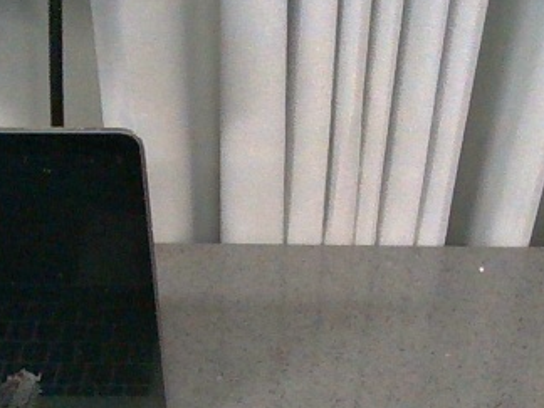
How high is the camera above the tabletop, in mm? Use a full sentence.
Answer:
The camera is 326 millimetres above the tabletop.
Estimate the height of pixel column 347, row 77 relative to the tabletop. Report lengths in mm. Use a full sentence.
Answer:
Pixel column 347, row 77 is 164 millimetres above the tabletop.
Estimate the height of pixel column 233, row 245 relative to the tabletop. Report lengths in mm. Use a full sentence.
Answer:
Relative to the tabletop, the height of pixel column 233, row 245 is 0 millimetres.
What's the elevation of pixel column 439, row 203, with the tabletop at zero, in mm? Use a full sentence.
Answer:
Pixel column 439, row 203 is 45 millimetres above the tabletop.
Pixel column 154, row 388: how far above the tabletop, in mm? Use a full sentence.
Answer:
Relative to the tabletop, the height of pixel column 154, row 388 is 40 millimetres.
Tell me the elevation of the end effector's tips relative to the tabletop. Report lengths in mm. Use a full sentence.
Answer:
To bring its tips level with the tabletop, the hand must descend 255 millimetres.
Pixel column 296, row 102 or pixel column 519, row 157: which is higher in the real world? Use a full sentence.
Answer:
The one that's higher is pixel column 296, row 102.
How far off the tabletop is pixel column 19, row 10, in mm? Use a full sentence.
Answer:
Relative to the tabletop, the height of pixel column 19, row 10 is 209 millimetres.
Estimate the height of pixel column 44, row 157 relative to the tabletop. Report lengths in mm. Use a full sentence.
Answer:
Pixel column 44, row 157 is 198 millimetres above the tabletop.
